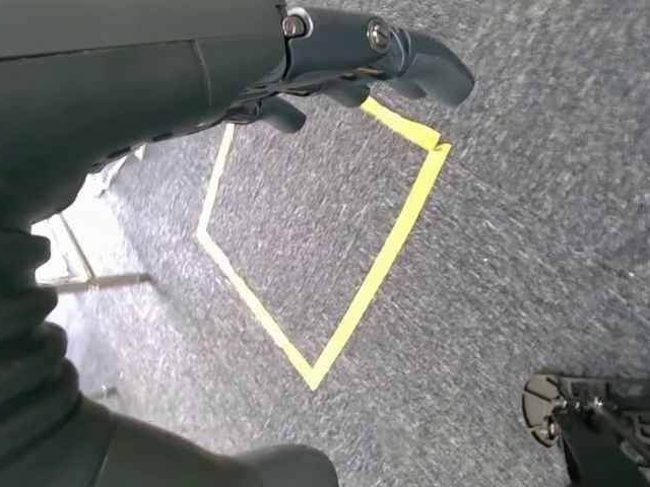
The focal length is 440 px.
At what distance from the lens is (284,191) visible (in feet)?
3.320

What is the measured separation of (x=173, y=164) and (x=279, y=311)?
675mm

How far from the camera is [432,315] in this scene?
721 mm

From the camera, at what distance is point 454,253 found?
2.277 feet

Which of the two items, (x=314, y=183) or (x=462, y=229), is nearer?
(x=462, y=229)

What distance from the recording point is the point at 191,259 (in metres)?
1.320

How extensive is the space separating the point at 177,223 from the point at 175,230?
2.8cm

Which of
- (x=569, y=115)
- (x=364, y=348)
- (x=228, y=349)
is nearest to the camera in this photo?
(x=569, y=115)

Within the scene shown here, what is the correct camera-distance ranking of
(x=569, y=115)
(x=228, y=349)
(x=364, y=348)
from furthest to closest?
1. (x=228, y=349)
2. (x=364, y=348)
3. (x=569, y=115)

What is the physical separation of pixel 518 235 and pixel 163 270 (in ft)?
3.837

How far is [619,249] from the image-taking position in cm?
52.4

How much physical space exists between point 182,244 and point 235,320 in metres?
0.352

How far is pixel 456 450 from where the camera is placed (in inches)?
26.87

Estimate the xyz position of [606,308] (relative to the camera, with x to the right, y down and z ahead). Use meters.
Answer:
(0.357, 0.083, 0.533)

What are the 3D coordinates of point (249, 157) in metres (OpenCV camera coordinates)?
(-0.187, -0.215, 1.118)

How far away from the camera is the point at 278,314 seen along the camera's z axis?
102.0 centimetres

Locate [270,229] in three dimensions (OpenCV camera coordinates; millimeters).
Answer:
(-126, -32, 1047)

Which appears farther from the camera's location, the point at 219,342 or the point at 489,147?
the point at 219,342

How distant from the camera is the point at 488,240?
0.652 metres

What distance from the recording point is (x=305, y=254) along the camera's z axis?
0.957 meters

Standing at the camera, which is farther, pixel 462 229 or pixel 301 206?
pixel 301 206

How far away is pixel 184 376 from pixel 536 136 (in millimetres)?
1176

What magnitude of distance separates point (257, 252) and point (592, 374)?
75.5 centimetres
